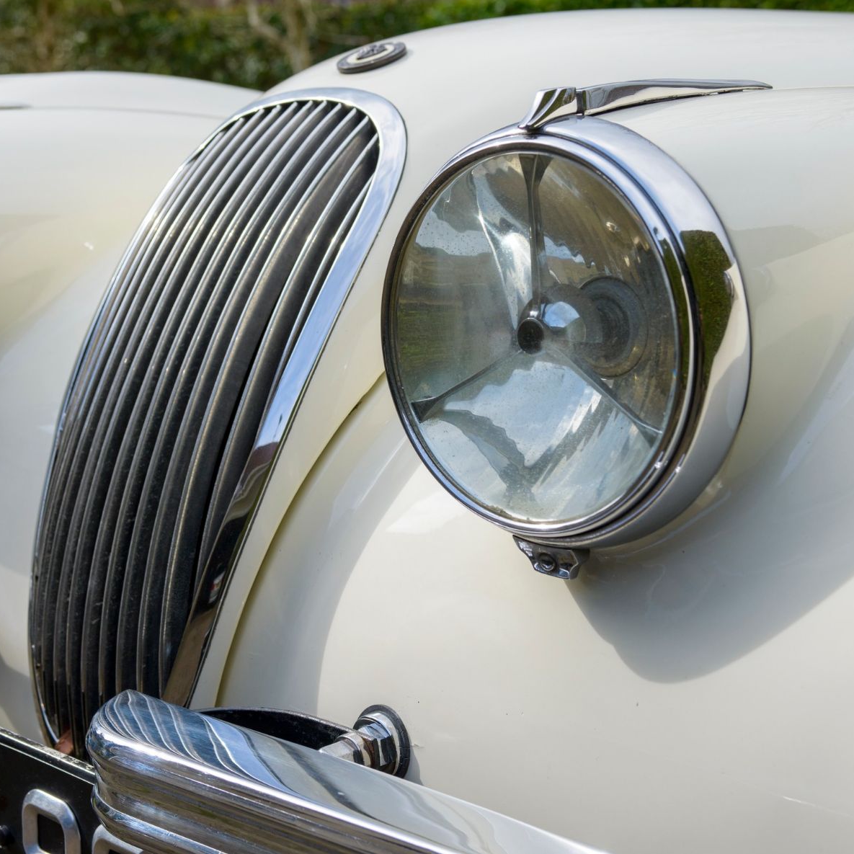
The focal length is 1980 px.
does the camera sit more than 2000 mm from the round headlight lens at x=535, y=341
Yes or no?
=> No.
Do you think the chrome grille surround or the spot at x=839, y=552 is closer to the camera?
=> The spot at x=839, y=552.
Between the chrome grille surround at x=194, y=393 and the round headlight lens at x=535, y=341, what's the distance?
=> About 277 mm.
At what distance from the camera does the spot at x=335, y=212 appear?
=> About 1216 mm.
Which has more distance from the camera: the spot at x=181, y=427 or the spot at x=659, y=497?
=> The spot at x=181, y=427.
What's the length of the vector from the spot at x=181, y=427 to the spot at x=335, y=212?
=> About 161 mm.
